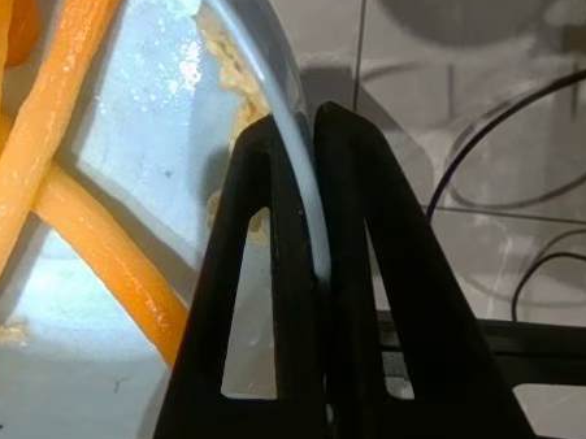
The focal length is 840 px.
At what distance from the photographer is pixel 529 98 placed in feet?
2.23

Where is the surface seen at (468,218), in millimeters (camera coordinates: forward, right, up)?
(728, 148, 2)

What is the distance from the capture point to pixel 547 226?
72.5 cm

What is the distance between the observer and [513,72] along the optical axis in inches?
26.44

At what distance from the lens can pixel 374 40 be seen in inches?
26.42

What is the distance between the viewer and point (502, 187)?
0.71m

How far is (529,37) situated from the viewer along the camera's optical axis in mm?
658

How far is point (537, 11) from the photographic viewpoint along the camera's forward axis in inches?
25.53

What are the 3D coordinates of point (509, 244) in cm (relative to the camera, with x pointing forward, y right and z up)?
(73.5, 18.5, -2.1)

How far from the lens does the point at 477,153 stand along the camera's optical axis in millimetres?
703

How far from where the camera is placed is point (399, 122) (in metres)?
0.70
